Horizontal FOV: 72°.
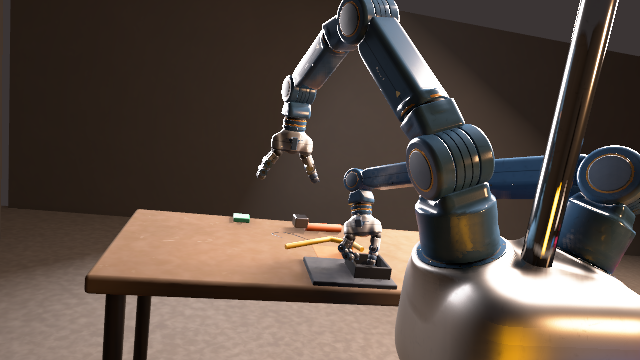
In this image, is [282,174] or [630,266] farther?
[630,266]

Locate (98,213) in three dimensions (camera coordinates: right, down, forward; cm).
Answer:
(-200.1, 30.3, 402.2)

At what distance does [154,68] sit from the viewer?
12.661 ft

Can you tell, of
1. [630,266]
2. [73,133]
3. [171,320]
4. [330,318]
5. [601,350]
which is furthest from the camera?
[630,266]

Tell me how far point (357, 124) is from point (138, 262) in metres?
3.324

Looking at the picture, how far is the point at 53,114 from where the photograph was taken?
3.786 m

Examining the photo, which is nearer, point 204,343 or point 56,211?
point 204,343

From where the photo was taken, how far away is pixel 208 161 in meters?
4.109

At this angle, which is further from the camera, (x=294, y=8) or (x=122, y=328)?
(x=294, y=8)

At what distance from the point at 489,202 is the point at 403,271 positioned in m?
0.685

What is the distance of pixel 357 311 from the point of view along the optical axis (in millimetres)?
2873

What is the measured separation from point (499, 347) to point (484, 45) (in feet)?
14.019

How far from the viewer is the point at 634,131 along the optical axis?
490.0cm

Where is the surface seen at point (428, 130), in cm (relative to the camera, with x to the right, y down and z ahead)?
(18.0, -8.2, 73.7)

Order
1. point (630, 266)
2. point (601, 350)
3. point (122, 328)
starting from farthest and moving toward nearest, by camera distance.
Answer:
point (630, 266), point (122, 328), point (601, 350)

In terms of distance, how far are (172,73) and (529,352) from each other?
3815 mm

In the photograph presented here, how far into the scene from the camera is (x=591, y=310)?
0.661 meters

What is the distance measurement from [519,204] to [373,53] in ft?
14.824

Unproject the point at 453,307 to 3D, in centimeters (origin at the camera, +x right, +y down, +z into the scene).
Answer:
(21.0, 20.1, 70.2)

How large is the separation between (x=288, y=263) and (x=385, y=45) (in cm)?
73.7

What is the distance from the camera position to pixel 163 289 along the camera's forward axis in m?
1.101

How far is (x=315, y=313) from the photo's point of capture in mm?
2768

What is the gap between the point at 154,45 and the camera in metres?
3.821
